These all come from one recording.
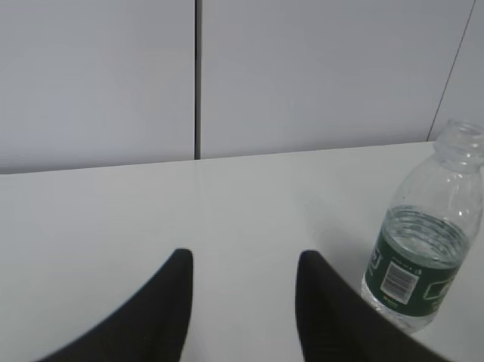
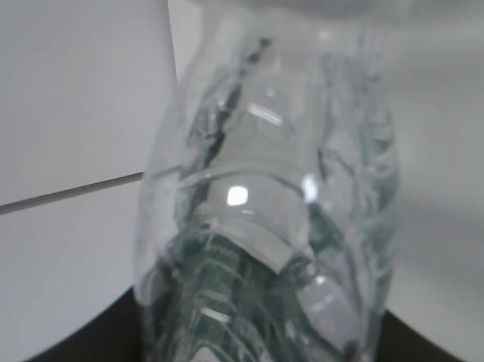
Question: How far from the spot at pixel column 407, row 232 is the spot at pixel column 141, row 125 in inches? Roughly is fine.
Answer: 11

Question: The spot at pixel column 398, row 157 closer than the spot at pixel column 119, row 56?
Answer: Yes.

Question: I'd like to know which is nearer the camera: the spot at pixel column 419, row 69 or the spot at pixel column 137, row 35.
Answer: spot at pixel column 419, row 69

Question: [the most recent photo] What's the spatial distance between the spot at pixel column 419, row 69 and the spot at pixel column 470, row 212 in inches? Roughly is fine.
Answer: 3

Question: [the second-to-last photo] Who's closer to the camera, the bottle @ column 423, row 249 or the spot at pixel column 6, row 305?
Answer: bottle @ column 423, row 249

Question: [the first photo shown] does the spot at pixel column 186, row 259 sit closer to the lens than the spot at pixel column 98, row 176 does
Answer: Yes.

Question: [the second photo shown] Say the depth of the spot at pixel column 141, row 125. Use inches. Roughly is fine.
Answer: 15

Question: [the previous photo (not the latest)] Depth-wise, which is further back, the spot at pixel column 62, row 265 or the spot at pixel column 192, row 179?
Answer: spot at pixel column 192, row 179

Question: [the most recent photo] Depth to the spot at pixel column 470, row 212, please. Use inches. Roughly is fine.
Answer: 8

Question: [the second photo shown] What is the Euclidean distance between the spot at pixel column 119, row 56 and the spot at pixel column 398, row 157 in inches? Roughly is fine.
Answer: 11

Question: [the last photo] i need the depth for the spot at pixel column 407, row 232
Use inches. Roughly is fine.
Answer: 9

